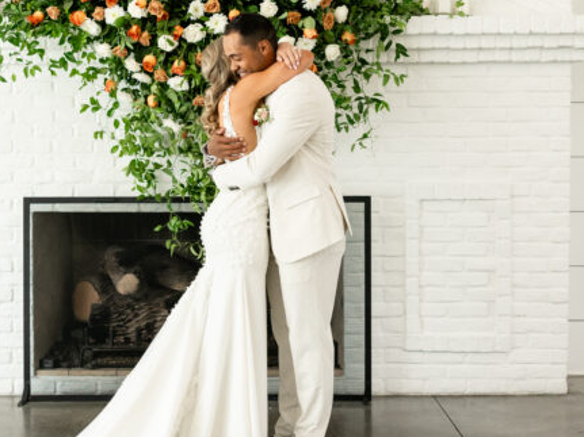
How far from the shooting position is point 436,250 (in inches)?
209

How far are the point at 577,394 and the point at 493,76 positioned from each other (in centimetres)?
160

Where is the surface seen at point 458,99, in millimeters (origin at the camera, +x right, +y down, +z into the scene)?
(805, -583, 5268)

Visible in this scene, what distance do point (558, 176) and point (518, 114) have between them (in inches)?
14.2

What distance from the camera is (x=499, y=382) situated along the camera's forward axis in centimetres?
540

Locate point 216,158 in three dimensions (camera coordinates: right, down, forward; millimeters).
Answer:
(-296, -232, 4142)

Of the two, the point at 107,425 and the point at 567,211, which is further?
the point at 567,211

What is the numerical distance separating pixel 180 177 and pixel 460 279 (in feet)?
4.74

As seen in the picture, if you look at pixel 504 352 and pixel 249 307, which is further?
pixel 504 352

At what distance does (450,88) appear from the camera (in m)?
5.26

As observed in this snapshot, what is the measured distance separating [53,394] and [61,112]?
4.44ft

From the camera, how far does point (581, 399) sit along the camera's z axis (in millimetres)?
5339

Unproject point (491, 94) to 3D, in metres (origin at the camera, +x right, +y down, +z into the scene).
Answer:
(0.96, -0.61, 5.28)

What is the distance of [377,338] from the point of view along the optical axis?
5331mm

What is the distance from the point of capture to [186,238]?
528 centimetres

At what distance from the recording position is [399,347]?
5349 millimetres

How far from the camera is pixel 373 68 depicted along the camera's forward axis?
508 cm

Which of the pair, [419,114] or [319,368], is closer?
[319,368]

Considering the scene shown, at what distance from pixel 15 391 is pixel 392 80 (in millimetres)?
2387

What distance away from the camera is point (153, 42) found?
15.4 feet

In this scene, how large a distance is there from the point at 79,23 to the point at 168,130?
25.9 inches
